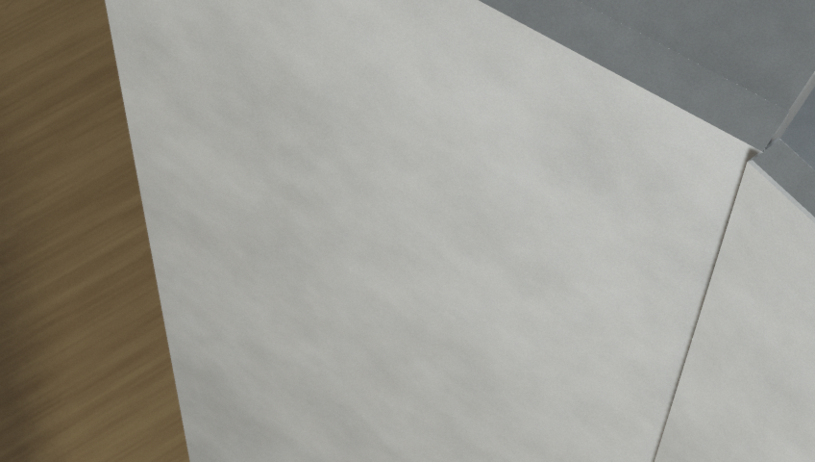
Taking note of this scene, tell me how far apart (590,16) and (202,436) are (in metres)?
0.568

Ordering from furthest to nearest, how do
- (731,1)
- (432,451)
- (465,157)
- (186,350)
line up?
(186,350) → (432,451) → (465,157) → (731,1)

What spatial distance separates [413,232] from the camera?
31.99 inches

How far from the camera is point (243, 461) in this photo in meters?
1.154

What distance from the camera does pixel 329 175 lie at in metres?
0.817

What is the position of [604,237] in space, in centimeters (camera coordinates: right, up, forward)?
(7.0, -0.2, 72.9)

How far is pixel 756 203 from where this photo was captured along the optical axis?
64.3 cm

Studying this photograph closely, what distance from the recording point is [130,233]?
139.6 cm

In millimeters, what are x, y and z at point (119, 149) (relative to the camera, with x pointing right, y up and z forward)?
(-202, 57, 1430)

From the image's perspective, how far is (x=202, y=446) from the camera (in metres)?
1.176

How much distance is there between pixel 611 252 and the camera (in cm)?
73.4

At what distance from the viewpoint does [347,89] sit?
2.476 feet

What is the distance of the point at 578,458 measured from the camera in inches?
34.94

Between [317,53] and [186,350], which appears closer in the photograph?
[317,53]

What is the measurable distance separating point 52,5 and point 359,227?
0.715 metres

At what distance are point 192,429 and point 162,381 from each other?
18.2 cm

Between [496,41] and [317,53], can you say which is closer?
[496,41]

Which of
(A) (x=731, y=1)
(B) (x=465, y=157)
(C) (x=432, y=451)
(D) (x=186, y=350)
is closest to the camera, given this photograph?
(A) (x=731, y=1)

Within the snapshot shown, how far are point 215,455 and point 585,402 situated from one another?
38.7 centimetres

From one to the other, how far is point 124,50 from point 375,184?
4.88 inches

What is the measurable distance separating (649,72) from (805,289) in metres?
0.085

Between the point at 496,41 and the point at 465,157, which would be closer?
the point at 496,41

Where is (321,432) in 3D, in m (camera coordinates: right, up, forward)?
(-0.044, -0.104, 1.046)
